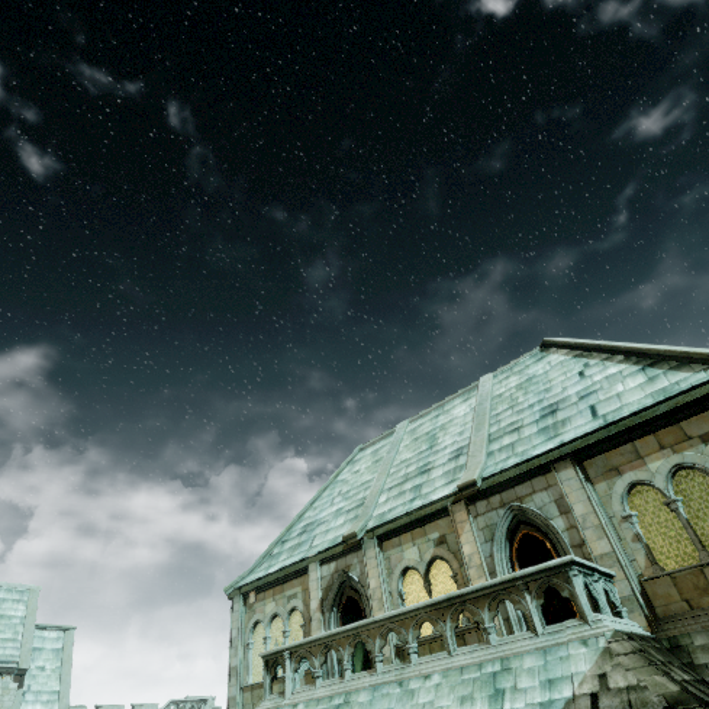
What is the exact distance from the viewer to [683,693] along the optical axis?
6652 millimetres

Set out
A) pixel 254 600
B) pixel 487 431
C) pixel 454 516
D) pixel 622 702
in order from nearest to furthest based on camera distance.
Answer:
pixel 622 702, pixel 454 516, pixel 487 431, pixel 254 600

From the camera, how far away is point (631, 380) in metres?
12.8

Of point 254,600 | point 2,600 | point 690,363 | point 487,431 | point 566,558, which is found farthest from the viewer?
point 2,600

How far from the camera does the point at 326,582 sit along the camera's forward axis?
51.4 ft

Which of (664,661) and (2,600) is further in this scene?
(2,600)

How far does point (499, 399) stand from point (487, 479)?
15.6 feet

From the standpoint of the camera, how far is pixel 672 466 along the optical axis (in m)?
10.6

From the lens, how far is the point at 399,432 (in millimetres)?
20787

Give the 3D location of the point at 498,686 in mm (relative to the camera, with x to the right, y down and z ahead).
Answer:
(2522, 5896, 8565)

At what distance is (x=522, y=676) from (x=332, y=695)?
4.90 metres

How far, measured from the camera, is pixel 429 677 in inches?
381

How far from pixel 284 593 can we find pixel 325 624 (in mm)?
2483

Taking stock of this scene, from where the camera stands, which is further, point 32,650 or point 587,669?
point 32,650

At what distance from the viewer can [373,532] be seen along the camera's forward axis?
15092 millimetres

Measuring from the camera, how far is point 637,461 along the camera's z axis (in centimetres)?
1111

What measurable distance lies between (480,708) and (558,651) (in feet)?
5.56

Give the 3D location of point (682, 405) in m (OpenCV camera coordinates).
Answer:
(7.27, 1.14, 10.71)

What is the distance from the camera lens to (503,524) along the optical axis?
12511 mm

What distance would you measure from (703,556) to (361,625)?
24.3 feet

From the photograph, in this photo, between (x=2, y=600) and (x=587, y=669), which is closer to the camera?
(x=587, y=669)

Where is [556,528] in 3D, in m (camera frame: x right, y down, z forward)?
(4.82, 4.19, 11.54)

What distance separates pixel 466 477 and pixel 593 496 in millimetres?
3193
